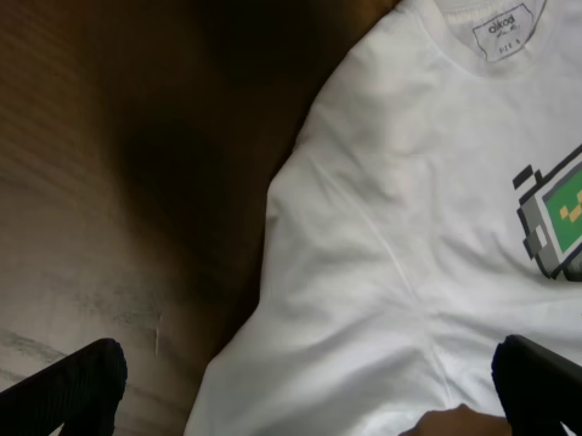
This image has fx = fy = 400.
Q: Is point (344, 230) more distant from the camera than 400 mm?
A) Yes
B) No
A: B) No
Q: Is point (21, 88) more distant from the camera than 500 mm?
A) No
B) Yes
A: A) No
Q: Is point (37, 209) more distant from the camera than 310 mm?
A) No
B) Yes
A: A) No
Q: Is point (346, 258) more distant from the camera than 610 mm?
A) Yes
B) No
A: B) No
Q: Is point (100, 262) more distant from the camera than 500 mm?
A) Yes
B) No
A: B) No
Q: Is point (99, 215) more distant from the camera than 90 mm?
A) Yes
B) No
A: A) Yes
